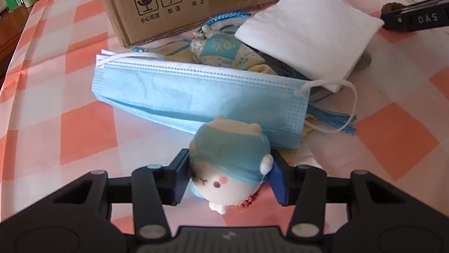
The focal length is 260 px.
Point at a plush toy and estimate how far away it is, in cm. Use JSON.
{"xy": [230, 158], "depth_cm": 12.2}
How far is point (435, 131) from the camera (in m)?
0.162
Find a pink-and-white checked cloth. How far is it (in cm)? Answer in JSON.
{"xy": [432, 125], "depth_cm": 16.6}
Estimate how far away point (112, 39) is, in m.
0.274
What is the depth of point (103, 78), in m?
0.198
